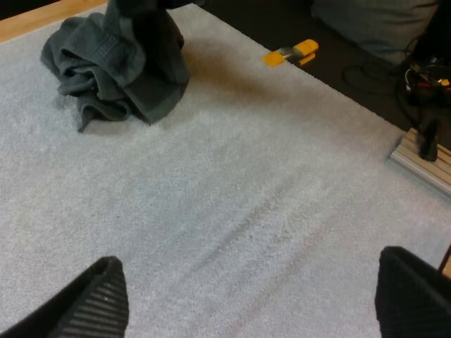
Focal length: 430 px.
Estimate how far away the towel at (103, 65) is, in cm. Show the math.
Actual size ≈ 18.4 cm
Opposite edges: (46, 66), (185, 64)
Size in the image = √((185 - 46)² + (66 - 64)²) = 139 px
Distance from the camera = focal length × actual size / size in the image = 430 × 18.4 / 139 = 56.9 cm
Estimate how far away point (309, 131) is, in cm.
60.3
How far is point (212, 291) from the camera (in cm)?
42.7
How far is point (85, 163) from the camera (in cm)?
49.2
